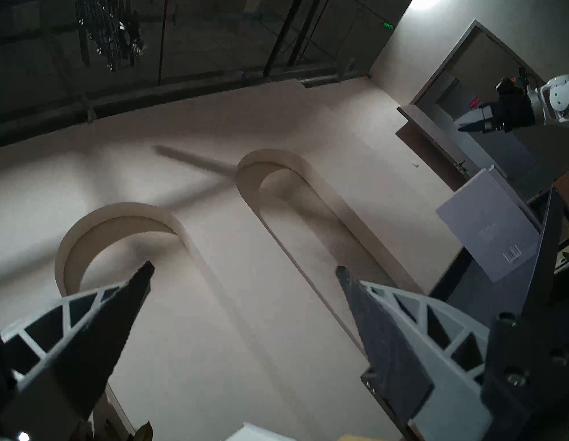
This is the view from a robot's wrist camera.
Input: How far does the point at (x=78, y=127) lie from the point of view of this shot (meters)? Just the number.
Output: 1.79
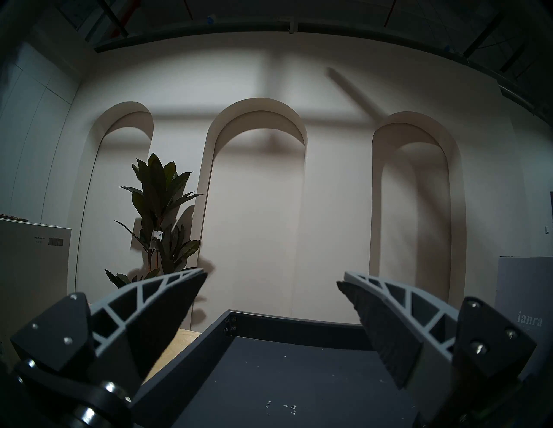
Input: How far does the point at (x=218, y=133) lie from the point of view of this shot (meters)? Just the number.
Output: 1.80
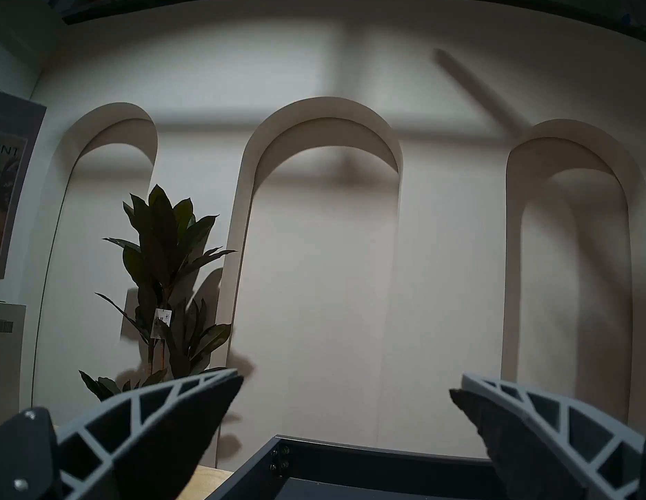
Input: How far does the point at (x=407, y=106) lie from the point of view of this shot (meters)? Just the number.
Output: 1.67
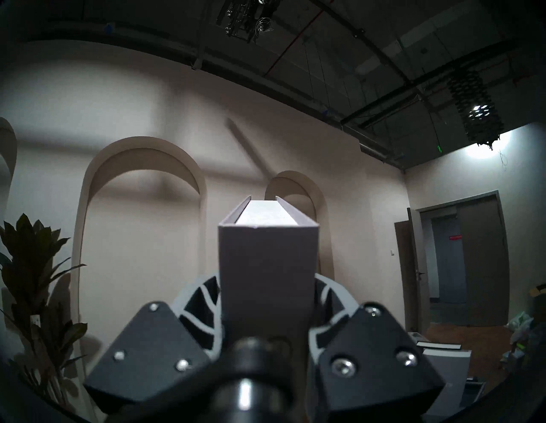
Input: How far does the point at (x=163, y=50) lie from the point of view of this shot (meters)? Just the number.
Output: 1.55
